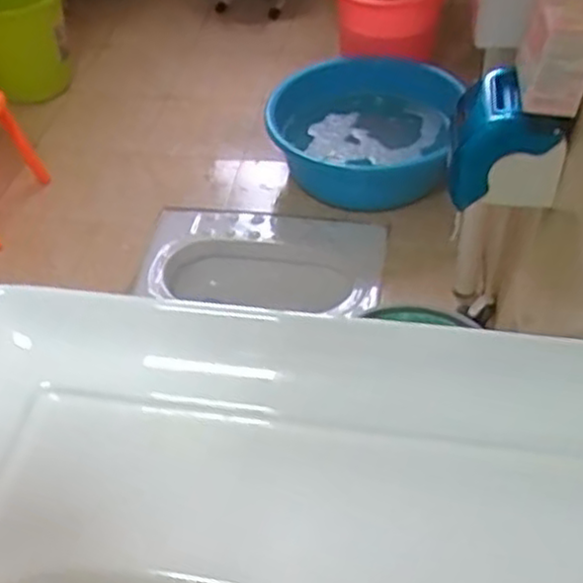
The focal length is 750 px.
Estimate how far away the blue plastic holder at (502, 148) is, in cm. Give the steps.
Edge pixels: (509, 66), (509, 206)
Physical span ≈ 18.8 cm
Span in the image = 206 - 66 = 140 px
Depth = focal length · physical span / span in the image = 750 · 18.8 / 140 = 100.7 cm
